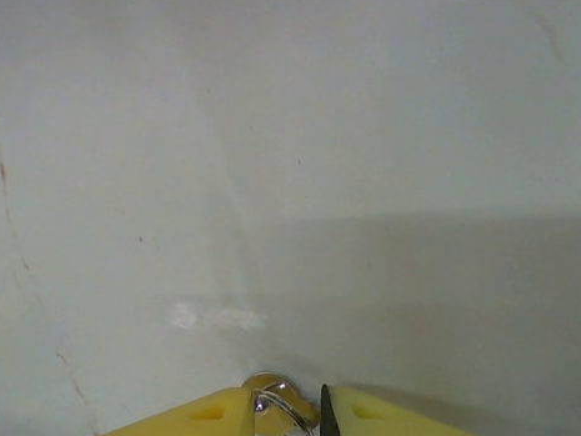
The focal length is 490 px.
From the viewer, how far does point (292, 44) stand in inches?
3.31

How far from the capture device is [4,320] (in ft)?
0.410

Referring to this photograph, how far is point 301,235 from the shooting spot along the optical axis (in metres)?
0.093

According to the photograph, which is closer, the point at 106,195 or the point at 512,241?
the point at 512,241

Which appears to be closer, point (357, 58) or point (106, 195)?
point (357, 58)

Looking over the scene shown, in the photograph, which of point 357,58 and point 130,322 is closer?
point 357,58

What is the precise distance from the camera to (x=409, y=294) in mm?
89

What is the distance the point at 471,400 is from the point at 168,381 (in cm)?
6.7

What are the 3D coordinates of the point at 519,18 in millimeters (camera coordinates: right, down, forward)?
(34, -29, 73)

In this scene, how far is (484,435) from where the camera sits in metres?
0.092

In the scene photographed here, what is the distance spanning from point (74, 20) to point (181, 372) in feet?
0.254

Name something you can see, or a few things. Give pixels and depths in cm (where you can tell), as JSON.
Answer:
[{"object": "brass key", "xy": [275, 396], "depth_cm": 10.2}, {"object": "small steel ring", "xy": [291, 421]}]

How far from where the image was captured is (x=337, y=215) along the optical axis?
89mm

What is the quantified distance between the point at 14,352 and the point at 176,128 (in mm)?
81

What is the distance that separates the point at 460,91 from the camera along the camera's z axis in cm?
7.8

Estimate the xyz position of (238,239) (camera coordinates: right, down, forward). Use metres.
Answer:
(-0.010, 0.004, 0.097)

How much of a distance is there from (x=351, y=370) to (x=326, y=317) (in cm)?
1.2

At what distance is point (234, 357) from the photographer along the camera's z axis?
105 mm
